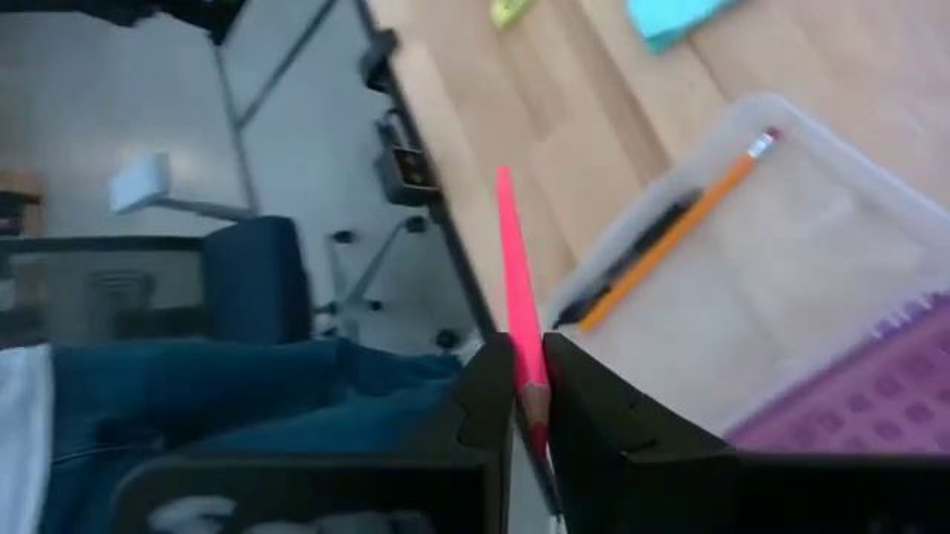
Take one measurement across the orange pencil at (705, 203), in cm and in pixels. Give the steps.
True size ≈ 17.6 cm
Edges: (581, 330), (777, 131)
Apparent size = √((777 − 581)² + (330 − 131)²) = 279 px
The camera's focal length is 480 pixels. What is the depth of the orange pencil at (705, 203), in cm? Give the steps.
Distance = focal length × true size ÷ apparent size = 480 × 17.6 ÷ 279 = 30.3 cm
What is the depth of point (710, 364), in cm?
30.4
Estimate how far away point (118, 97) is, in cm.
347.5
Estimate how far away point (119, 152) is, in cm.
345.7
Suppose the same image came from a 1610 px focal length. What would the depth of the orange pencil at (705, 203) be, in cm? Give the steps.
Distance = focal length × true size ÷ apparent size = 1610 × 17.6 ÷ 279 = 101.6 cm
